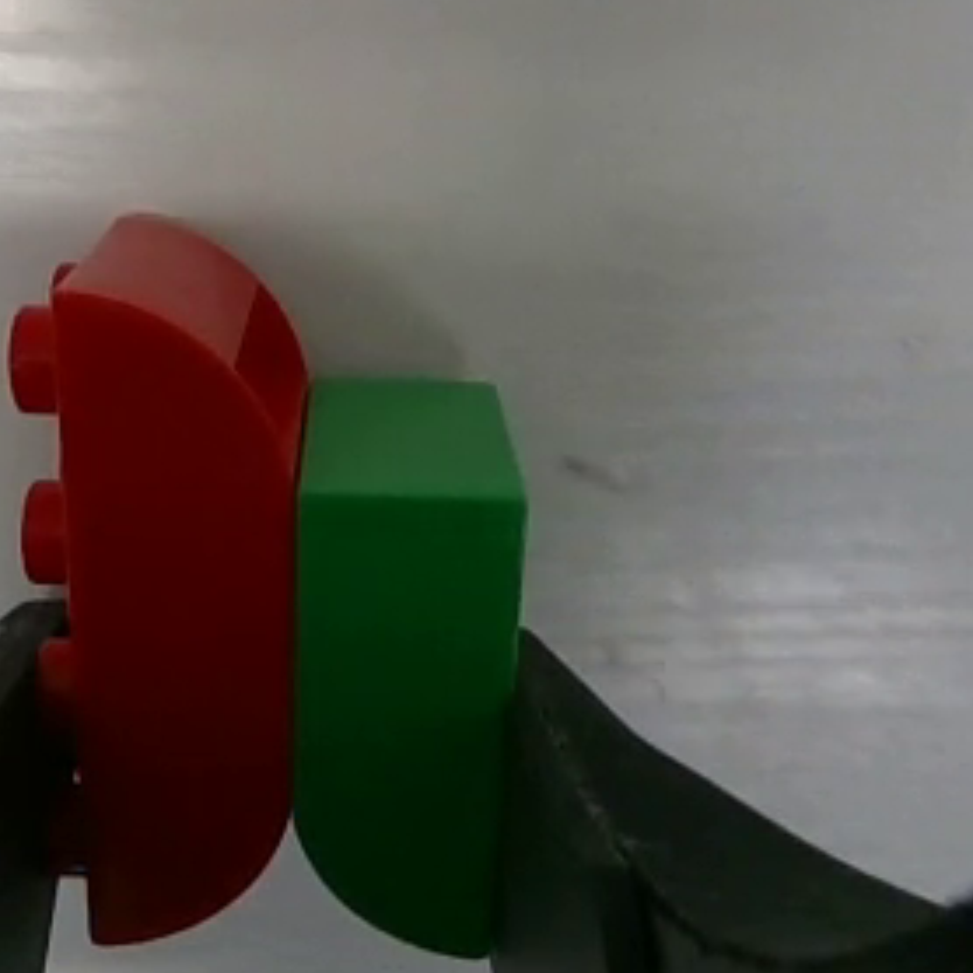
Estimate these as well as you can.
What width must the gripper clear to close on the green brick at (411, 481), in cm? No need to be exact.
About 2 centimetres.
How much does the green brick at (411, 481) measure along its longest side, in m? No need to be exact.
My estimate is 0.05 metres.
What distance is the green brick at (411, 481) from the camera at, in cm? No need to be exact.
Around 12 centimetres.
